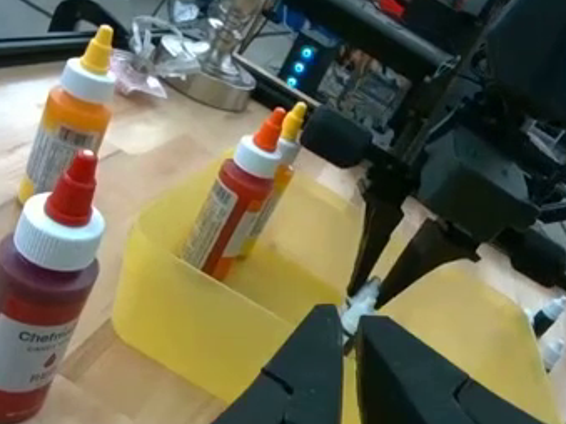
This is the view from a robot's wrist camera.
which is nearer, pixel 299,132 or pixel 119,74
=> pixel 299,132
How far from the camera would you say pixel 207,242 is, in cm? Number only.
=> 35.8
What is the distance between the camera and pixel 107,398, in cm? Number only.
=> 26.4
